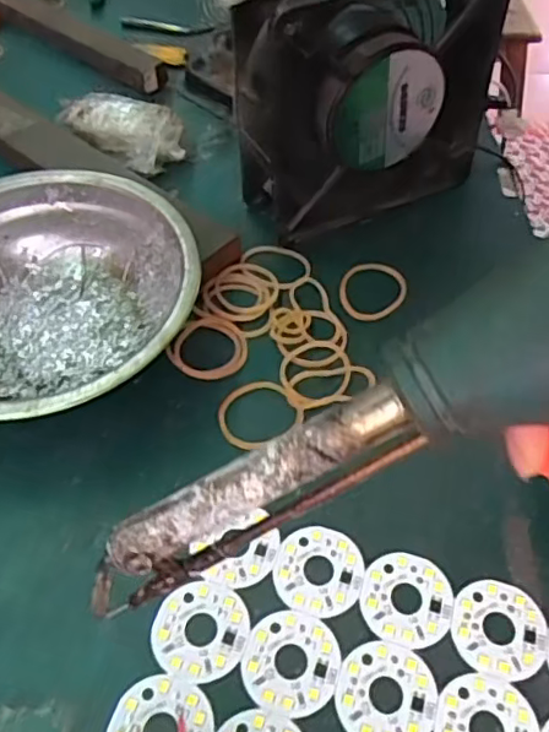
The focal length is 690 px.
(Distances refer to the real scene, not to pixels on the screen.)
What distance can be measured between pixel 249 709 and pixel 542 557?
0.11 m

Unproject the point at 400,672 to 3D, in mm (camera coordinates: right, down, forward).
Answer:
(40, 96, 223)

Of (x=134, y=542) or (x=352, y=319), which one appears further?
(x=352, y=319)

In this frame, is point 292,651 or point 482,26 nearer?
point 292,651

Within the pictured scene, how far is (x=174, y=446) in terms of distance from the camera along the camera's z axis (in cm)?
27.5

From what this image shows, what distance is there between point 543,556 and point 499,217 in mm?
184

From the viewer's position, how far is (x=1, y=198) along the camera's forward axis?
1.016ft

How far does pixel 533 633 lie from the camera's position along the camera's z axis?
0.754 feet

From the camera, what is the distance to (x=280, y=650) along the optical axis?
228 mm

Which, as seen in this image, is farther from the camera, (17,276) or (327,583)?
(17,276)

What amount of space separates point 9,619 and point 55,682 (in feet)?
0.09

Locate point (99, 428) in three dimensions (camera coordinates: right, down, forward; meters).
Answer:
(-0.069, 0.024, 0.278)

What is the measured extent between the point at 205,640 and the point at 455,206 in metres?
0.25

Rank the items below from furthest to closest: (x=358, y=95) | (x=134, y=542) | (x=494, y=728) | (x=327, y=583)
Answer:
1. (x=358, y=95)
2. (x=327, y=583)
3. (x=494, y=728)
4. (x=134, y=542)

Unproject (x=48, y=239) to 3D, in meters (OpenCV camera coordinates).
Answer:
(-0.106, -0.059, 0.323)

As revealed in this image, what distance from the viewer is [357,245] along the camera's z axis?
34.3 centimetres

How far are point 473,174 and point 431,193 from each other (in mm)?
31

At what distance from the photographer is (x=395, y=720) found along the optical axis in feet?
0.71

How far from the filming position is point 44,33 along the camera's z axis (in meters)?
0.46

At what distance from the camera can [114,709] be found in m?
0.22

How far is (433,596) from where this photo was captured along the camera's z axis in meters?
0.24

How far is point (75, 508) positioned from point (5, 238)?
13.7 cm

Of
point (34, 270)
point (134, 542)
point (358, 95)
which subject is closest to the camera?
point (134, 542)
